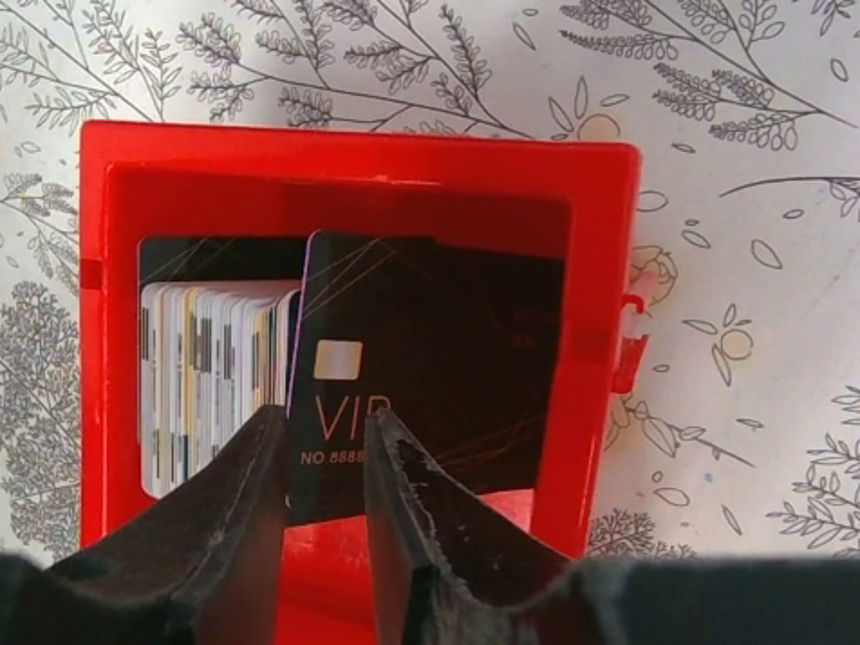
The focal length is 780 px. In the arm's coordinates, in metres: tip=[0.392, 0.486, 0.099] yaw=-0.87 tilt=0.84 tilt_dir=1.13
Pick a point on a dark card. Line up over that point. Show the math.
Dark card: at (430, 318)
Where the gripper would land: (372, 393)
Gap right in the picture ≈ 0.010 m
Gap up in the picture ≈ 0.015 m
Picture right, in the arm's axes = (cos(yaw), sin(yaw)) = (cos(-0.87), sin(-0.87)) = (0.645, -0.764)
Picture up, in the arm's axes = (-sin(yaw), cos(yaw)) = (0.764, 0.645)
Move = gap right * picture right + gap up * picture up = 0.010 * (0.645, -0.764) + 0.015 * (0.764, 0.645) = (0.018, 0.002) m
Goal = tip + move = (0.392, 0.486) + (0.018, 0.002) = (0.410, 0.488) m
Distance to move = sqrt(0.018^2 + 0.002^2) = 0.018 m
Lined up before moving (within 0.02 m)? 0.018 < 0.02, so yes
